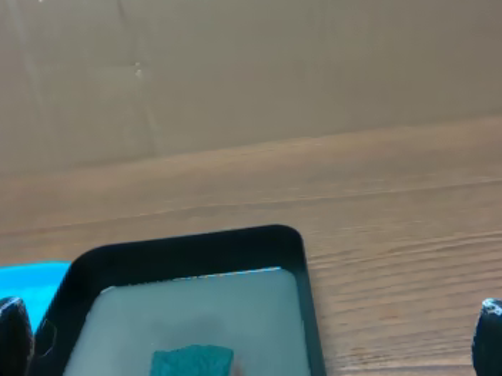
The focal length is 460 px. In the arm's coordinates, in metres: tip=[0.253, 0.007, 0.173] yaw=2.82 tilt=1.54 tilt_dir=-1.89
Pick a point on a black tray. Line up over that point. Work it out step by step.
Black tray: at (264, 247)
Where the gripper would land: below the picture
Gap right in the picture ≈ -0.013 m
Gap up in the picture ≈ 0.237 m
Picture right, in the arm's axes = (cos(yaw), sin(yaw)) = (cos(2.82), sin(2.82)) = (-0.949, 0.316)
Picture up, in the arm's axes = (-sin(yaw), cos(yaw)) = (-0.316, -0.949)
Move = gap right · picture right + gap up · picture up = -0.013 · (-0.949, 0.316) + 0.237 · (-0.316, -0.949) = (-0.063, -0.229) m
Target = tip + move = (0.253, 0.007) + (-0.063, -0.229) = (0.190, -0.222) m
Distance to move = √((-0.063)² + (-0.229)²) = 0.238 m
Lined up before the move (within 0.02 m)? 0.238 ≥ 0.02, so no
